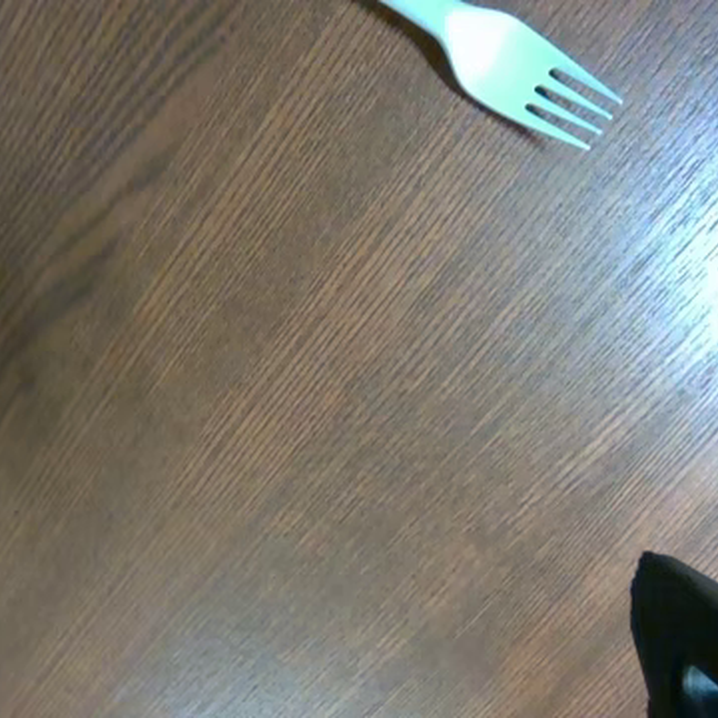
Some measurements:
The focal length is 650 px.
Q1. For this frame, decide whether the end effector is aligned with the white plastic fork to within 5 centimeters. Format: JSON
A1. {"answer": false}

